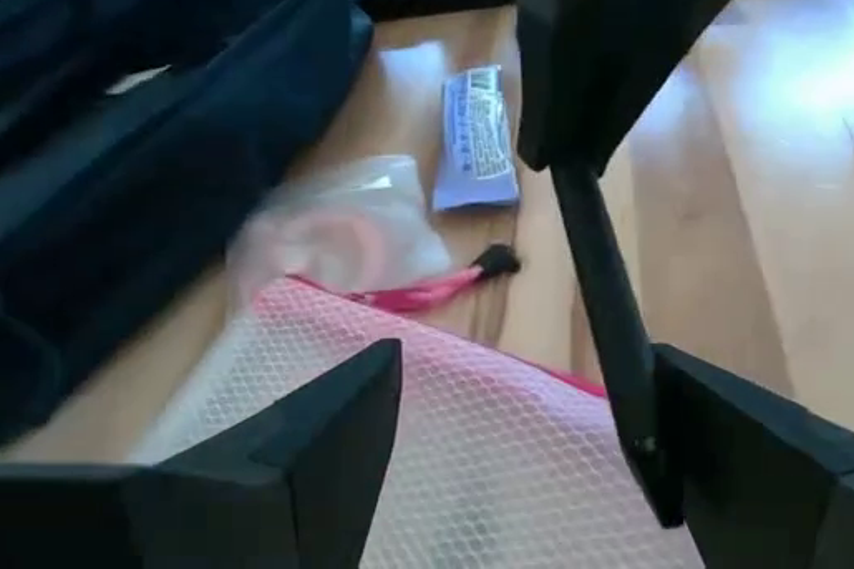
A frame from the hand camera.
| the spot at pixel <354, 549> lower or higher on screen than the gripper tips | lower |
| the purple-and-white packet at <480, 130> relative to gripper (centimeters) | left: 1, up: 3 and forward: 20 |
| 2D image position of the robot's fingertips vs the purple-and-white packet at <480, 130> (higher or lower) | lower |
